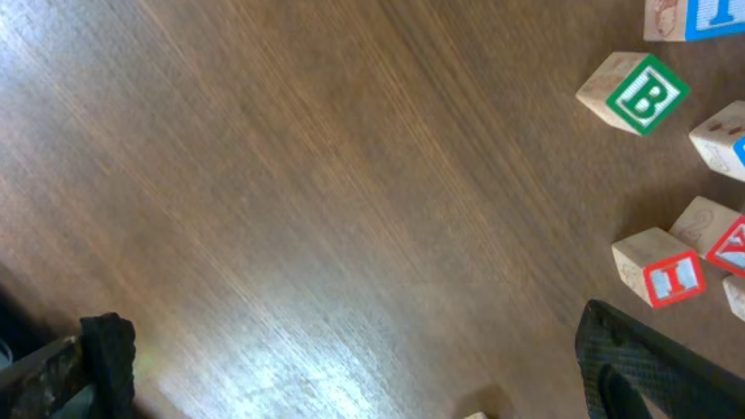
Input: Along the gripper's forward direction, how far do the fingertips have left to the red-lettered block at (735, 253)? Report lengths in cm. A rough figure will do. Answer in a sentence.
Output: Along the tool axis, the red-lettered block at (735, 253) sits beyond the tool tip by 12 cm.
Input: Find the left/right offset of the red-lettered block at (735, 253) relative to the tips of the gripper. Report lengths in cm. A rough figure will do. Answer in a sentence.
Output: The left/right gap between the gripper fingers and the red-lettered block at (735, 253) measures 22 cm to the right.
